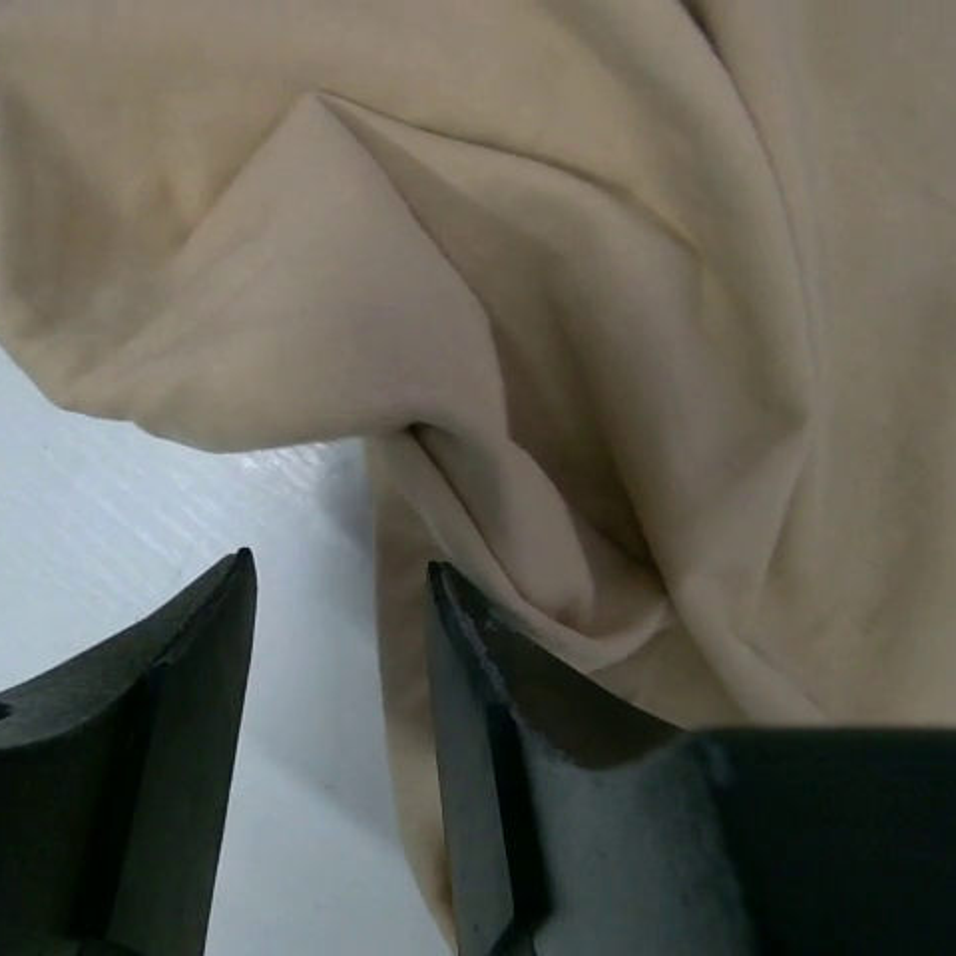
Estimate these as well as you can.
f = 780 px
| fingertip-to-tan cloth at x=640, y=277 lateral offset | 57 mm to the right |
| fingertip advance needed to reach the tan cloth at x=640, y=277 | 44 mm |
